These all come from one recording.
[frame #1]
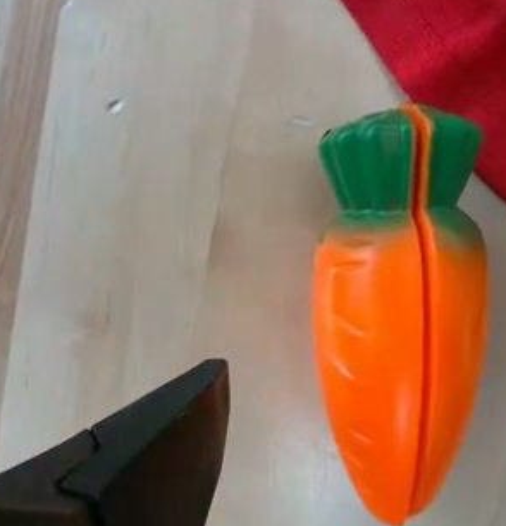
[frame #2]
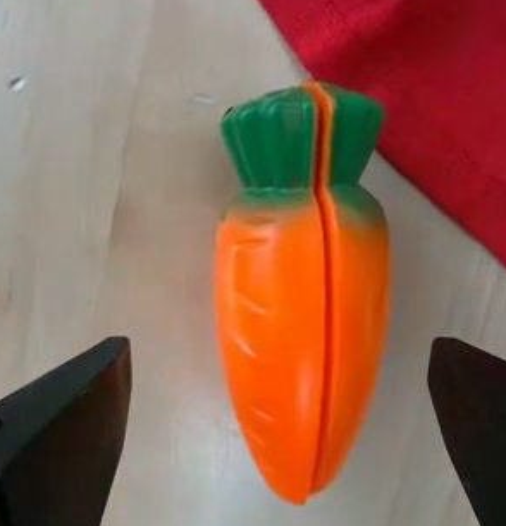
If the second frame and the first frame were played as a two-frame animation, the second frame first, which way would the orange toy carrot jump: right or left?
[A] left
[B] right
B
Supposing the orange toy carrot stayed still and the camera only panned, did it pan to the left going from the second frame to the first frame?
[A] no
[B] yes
B
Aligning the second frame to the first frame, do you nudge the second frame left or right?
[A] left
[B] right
B
